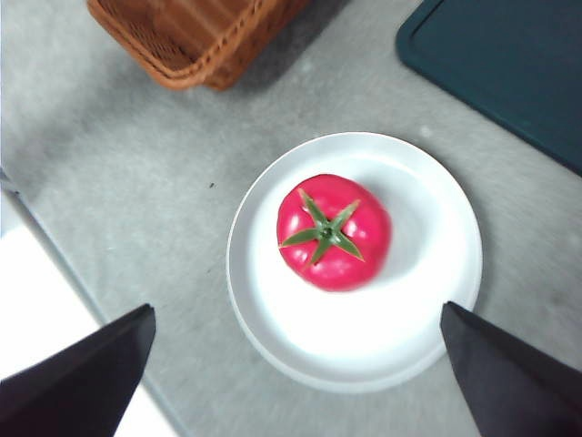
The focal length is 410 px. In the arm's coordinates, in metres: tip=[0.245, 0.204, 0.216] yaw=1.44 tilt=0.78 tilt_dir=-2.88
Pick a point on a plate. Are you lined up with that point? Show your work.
Plate: pixel (409, 328)
Where the gripper would land, going straight down: (389, 342)
Gap right in the picture ≈ 0.014 m
Gap up in the picture ≈ 0.009 m
Picture right, in the arm's axes = (cos(yaw), sin(yaw)) = (cos(1.44), sin(1.44)) = (0.130, 0.991)
Picture up, in the arm's axes = (-sin(yaw), cos(yaw)) = (-0.991, 0.130)
Move = gap right × picture right + gap up × picture up = 0.014 × (0.130, 0.991) + 0.009 × (-0.991, 0.130) = (-0.007, 0.015) m
New position = tip + move = (0.245, 0.204) + (-0.007, 0.015) = (0.238, 0.219) m
Distance to move = √((-0.007)² + 0.015²) = 0.017 m
Lined up (within 0.02 m)? 0.017 < 0.02, so yes
